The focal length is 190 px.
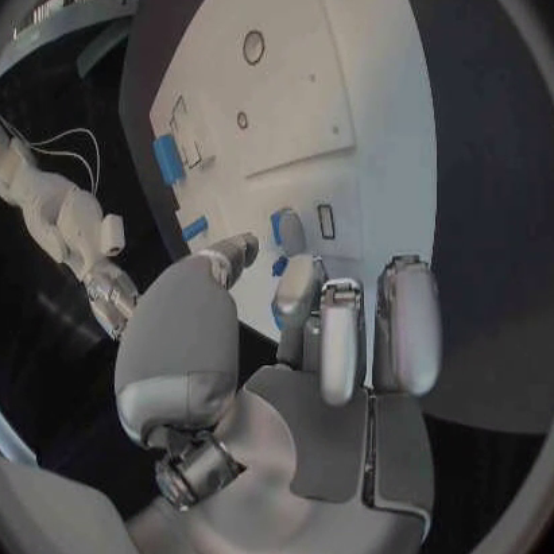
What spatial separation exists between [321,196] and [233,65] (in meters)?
0.116

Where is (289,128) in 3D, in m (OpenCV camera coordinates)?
(0.009, -0.083, 0.109)

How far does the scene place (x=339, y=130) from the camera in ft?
0.301

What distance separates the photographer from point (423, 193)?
0.272 ft

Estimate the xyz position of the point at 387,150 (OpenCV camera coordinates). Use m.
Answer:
(0.067, -0.059, 0.085)

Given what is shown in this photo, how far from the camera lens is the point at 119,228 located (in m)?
0.206

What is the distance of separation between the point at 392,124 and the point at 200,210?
9.80 inches

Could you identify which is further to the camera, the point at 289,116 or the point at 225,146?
the point at 225,146

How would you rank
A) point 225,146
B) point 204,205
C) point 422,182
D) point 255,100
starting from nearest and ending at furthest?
point 422,182, point 255,100, point 225,146, point 204,205

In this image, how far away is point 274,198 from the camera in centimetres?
15.1

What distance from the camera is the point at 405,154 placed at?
80 millimetres

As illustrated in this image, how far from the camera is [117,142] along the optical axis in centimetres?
37.0

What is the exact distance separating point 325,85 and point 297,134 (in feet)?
0.109

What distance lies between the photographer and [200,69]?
0.124m

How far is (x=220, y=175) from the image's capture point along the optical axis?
0.608 ft

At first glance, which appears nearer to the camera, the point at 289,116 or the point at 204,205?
the point at 289,116

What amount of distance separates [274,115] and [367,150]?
0.069 meters

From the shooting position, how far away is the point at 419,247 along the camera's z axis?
9.8 centimetres

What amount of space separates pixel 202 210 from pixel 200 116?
111mm

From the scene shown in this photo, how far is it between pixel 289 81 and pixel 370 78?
0.172ft

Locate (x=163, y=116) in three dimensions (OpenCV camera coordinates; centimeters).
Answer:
(-17.5, -19.7, 20.1)

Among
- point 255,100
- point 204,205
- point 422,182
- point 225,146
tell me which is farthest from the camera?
point 204,205

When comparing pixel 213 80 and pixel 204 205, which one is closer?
pixel 213 80
